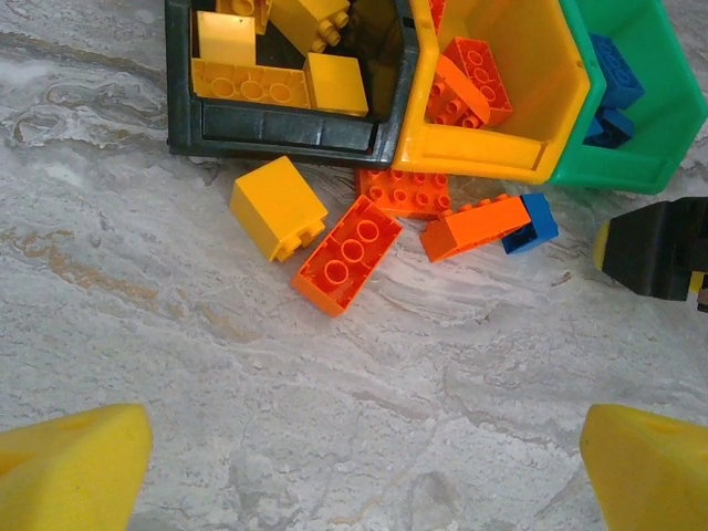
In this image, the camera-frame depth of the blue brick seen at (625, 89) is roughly 32.7 cm.
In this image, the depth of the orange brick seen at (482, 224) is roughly 26.3 cm.
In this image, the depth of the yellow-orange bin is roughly 30.3 cm.
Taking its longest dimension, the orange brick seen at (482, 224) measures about 7.0 cm.
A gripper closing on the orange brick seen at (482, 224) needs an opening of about 2.6 cm.
